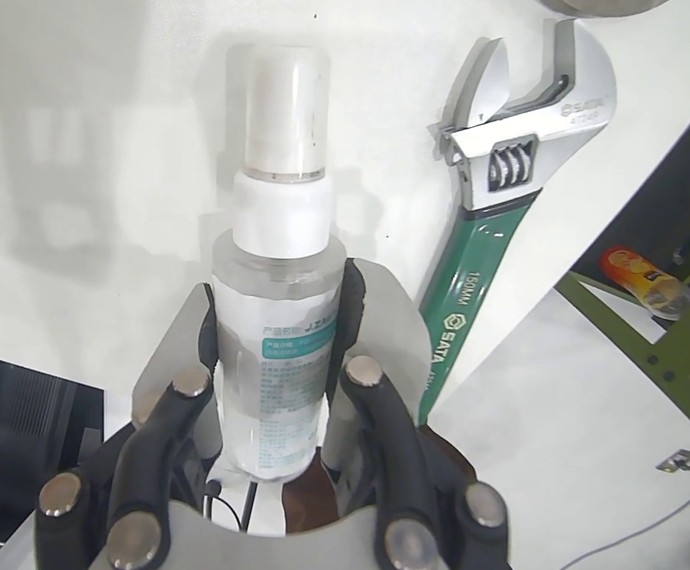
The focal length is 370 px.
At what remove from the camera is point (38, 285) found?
0.121m

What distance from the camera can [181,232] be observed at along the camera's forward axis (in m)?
0.119

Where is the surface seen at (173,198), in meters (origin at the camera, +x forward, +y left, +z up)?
(0.112, 0.056, 0.028)

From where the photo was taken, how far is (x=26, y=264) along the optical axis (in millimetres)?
117

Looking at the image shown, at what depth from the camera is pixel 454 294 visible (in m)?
0.134

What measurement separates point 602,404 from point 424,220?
1.401m

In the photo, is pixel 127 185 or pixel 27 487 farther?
pixel 27 487

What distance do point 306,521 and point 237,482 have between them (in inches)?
25.11

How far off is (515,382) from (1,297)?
3.966 feet

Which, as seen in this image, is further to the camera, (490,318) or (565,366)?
(565,366)

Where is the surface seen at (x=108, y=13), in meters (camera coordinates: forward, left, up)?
(0.085, 0.061, 0.071)

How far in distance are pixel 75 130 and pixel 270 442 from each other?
0.115 meters

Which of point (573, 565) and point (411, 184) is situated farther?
point (573, 565)

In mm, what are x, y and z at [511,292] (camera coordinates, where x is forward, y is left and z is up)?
(146, -60, -3)

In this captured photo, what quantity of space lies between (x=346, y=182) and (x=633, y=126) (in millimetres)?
87

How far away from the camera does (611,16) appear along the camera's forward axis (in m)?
0.096

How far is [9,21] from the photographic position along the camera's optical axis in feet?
0.265

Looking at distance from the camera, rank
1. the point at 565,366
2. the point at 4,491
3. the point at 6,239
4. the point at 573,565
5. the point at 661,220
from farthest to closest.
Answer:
the point at 573,565 → the point at 565,366 → the point at 661,220 → the point at 4,491 → the point at 6,239

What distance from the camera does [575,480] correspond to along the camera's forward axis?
1466 mm

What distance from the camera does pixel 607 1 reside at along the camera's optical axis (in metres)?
0.094

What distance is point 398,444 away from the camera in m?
0.073

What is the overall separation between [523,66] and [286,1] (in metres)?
0.066

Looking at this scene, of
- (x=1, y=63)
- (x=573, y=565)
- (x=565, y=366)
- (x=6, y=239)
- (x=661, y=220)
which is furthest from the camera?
(x=573, y=565)
